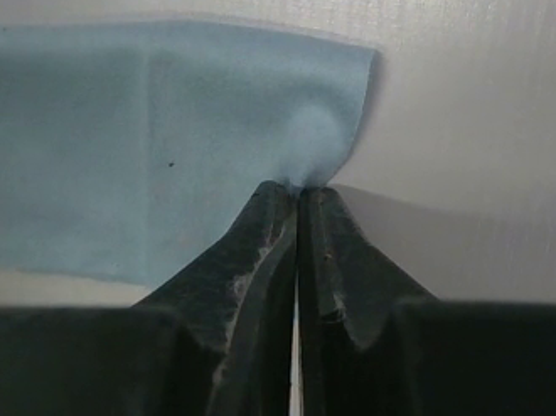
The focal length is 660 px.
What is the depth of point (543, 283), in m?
0.14
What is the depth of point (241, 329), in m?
0.07
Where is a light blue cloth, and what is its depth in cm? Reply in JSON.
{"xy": [74, 150], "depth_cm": 16.6}
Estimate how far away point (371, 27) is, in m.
0.14
